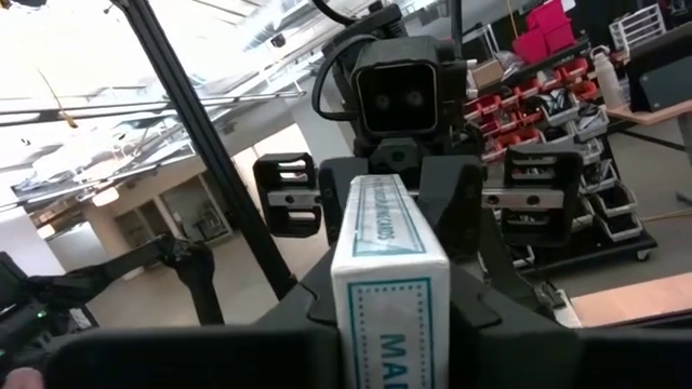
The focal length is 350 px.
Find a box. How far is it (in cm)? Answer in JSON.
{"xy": [390, 265], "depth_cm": 5.6}
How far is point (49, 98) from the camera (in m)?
3.288
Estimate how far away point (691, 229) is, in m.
1.928
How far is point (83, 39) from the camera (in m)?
2.972
